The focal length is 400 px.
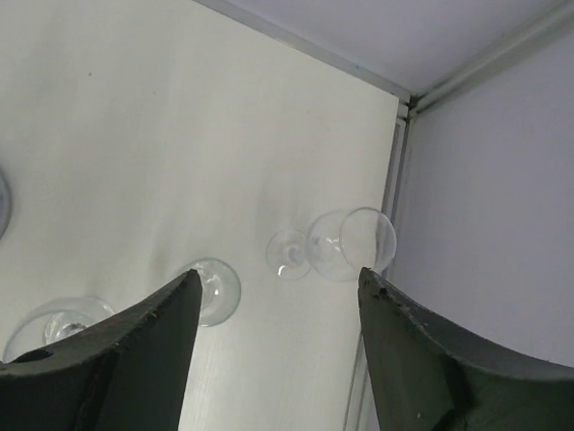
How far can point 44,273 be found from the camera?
44.0 cm

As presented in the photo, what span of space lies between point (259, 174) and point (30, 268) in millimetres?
295

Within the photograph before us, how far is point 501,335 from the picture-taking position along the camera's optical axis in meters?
0.434

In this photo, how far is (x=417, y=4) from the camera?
1.748 feet

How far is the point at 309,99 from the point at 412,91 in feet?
0.691

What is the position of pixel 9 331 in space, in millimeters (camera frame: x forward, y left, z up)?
(418, 295, -123)

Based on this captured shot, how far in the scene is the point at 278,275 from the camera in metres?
0.540

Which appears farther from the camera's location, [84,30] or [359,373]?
[359,373]

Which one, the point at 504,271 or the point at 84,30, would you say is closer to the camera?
the point at 504,271

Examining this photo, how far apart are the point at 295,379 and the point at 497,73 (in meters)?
0.513

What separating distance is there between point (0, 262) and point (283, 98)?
412mm

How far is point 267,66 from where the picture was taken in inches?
23.28

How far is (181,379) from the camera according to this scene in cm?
12.1

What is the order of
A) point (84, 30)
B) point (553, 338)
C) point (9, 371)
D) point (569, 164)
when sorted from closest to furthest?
point (9, 371)
point (553, 338)
point (569, 164)
point (84, 30)

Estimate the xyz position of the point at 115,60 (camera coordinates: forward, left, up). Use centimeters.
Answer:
(51.1, 21.9, 19.7)

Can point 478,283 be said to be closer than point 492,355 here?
No

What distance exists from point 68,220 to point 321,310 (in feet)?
1.112

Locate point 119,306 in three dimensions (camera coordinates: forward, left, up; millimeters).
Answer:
(462, 195, -106)

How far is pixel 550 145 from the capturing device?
1.487 ft

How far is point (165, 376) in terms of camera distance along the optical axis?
0.104m

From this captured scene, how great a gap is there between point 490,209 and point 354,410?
13.02 inches

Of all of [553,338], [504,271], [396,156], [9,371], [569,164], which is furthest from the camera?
[396,156]

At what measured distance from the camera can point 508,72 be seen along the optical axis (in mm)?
550
